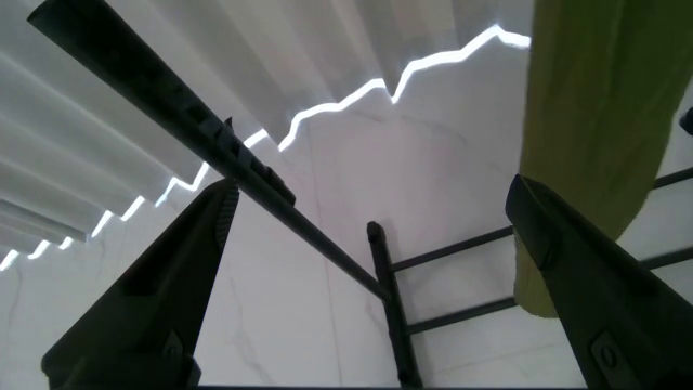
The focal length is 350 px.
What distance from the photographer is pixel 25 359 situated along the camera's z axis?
117.7 centimetres

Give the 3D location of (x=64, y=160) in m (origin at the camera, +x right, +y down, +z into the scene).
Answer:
(-0.892, -0.120, 1.106)

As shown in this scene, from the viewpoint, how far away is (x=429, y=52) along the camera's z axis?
108.5 cm

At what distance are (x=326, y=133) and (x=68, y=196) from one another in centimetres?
94.3

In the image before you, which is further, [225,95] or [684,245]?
[225,95]

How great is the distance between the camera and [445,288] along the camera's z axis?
0.776m

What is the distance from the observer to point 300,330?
0.864 meters

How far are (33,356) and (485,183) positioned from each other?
153.0cm

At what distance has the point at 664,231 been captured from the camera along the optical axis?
2.153 feet

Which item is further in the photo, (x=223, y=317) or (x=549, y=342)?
(x=223, y=317)

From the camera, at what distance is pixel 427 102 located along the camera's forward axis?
3.444ft

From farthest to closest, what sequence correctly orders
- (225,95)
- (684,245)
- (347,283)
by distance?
(225,95) → (347,283) → (684,245)

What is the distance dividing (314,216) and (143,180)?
2.231ft

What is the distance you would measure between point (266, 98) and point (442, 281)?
751mm

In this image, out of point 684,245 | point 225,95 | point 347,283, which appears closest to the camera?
point 684,245

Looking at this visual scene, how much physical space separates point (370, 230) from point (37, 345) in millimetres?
1229

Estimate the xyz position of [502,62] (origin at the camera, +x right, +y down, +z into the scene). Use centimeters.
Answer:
(46.0, -39.4, 100.8)

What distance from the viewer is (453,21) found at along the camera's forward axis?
1008 millimetres

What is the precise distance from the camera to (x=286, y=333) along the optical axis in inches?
34.49

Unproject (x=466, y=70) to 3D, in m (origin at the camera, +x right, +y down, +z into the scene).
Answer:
(0.367, -0.383, 1.048)

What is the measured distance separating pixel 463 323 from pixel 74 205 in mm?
1362

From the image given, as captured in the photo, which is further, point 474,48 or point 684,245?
point 474,48

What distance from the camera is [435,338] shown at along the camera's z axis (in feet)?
2.423
